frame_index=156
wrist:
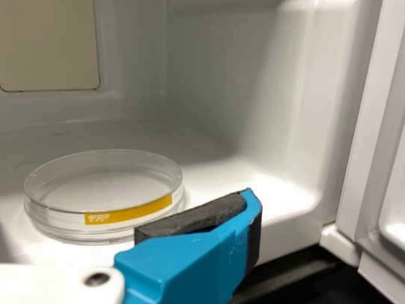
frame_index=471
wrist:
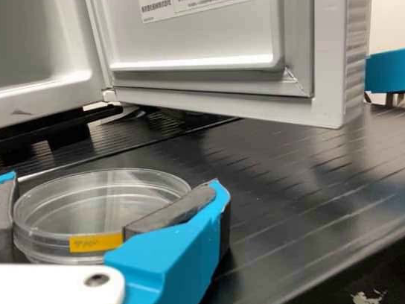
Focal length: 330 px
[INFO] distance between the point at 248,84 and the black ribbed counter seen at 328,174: 8.7 cm
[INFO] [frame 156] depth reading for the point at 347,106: 20.3 cm
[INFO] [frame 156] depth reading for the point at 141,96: 42.0 cm
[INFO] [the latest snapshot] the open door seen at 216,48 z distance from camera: 26.2 cm
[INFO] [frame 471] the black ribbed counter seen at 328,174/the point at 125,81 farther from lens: the point at 125,81
